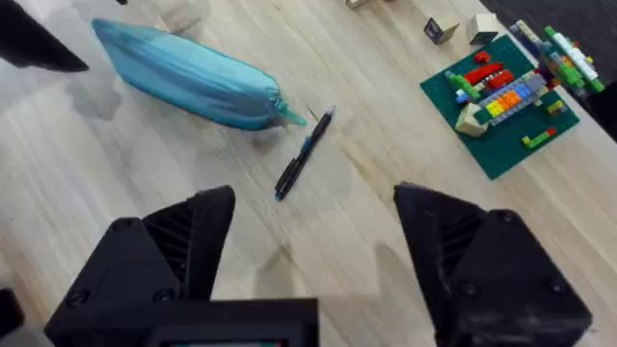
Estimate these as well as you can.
[request] Figure out the length of the bag near (188, 75).
[reply] 10.7 inches
[request] I'm trying to figure out if the black pen near (304, 155) or the bag near (188, 75) is closer to the camera. Which?
[reply] The bag
